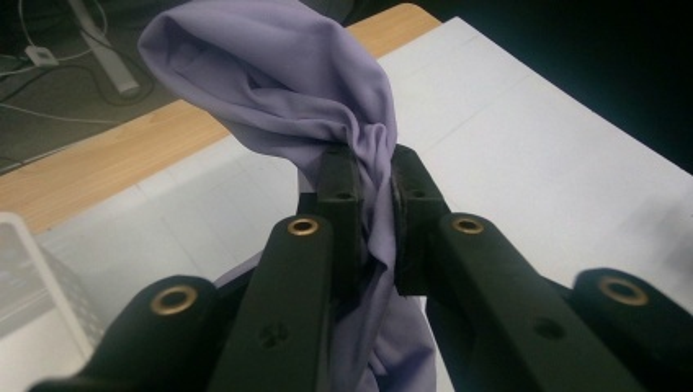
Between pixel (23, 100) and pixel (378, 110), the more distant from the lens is pixel (23, 100).
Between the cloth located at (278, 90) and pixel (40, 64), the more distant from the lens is pixel (40, 64).
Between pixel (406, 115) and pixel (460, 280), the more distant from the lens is pixel (406, 115).
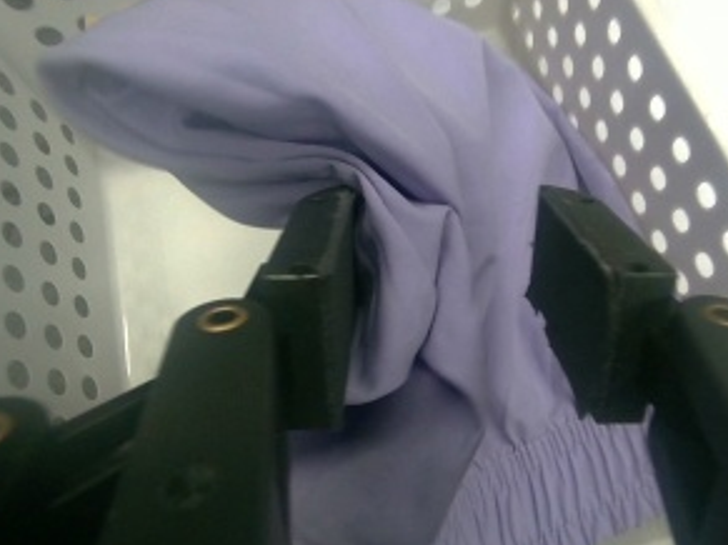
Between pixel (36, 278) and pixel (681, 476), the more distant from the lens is pixel (36, 278).
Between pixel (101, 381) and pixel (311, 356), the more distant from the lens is pixel (101, 381).
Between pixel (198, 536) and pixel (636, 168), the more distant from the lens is pixel (636, 168).
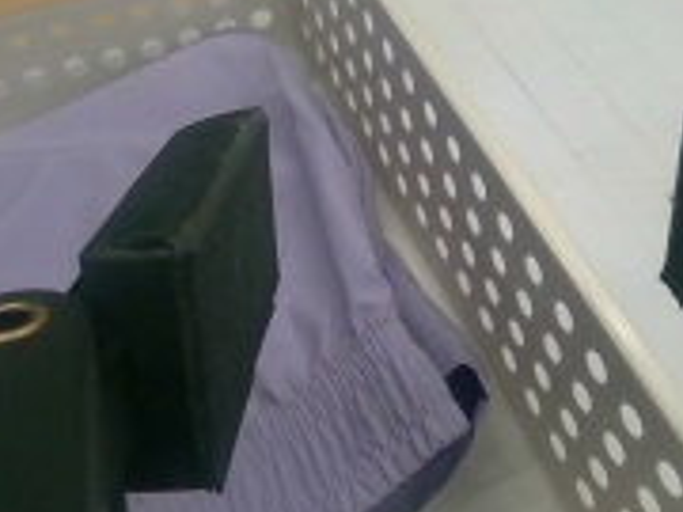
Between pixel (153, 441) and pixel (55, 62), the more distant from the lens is pixel (55, 62).
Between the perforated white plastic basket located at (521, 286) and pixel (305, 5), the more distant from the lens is pixel (305, 5).
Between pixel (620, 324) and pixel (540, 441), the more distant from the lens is pixel (540, 441).
